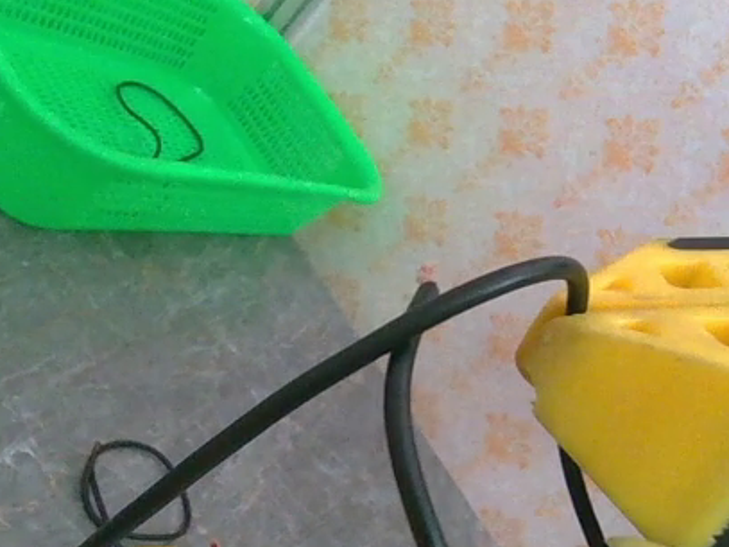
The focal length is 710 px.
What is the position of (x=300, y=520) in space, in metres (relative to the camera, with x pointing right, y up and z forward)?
(-0.041, -0.158, 0.443)

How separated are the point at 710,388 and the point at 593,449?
2.0 cm

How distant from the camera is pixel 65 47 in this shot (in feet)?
1.97

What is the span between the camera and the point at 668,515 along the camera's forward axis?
100 millimetres

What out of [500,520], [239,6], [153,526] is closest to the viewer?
[153,526]

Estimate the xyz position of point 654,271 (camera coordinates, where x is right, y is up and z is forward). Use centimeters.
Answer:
(5.0, 0.0, 12.0)

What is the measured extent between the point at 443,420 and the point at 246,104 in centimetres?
37.2

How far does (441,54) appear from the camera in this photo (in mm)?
676

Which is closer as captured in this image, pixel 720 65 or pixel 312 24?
pixel 720 65

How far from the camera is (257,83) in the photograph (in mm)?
721

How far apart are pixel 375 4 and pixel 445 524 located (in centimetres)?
49.4

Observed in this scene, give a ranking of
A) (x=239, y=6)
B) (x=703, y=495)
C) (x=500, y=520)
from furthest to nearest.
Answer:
(x=239, y=6) > (x=500, y=520) > (x=703, y=495)

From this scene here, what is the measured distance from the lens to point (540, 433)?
2.076 feet

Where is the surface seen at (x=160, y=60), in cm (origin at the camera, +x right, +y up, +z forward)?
(-19.3, 20.1, 68.5)

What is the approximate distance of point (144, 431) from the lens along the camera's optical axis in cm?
40.4

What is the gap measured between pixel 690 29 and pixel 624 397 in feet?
1.83

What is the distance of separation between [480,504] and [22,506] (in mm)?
446

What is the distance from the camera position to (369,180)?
2.157ft

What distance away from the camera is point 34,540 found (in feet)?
1.04

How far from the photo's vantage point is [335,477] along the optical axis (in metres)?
0.50

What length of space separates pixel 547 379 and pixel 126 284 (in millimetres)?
411

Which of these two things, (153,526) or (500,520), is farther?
(500,520)

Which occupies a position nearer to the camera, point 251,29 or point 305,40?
point 251,29
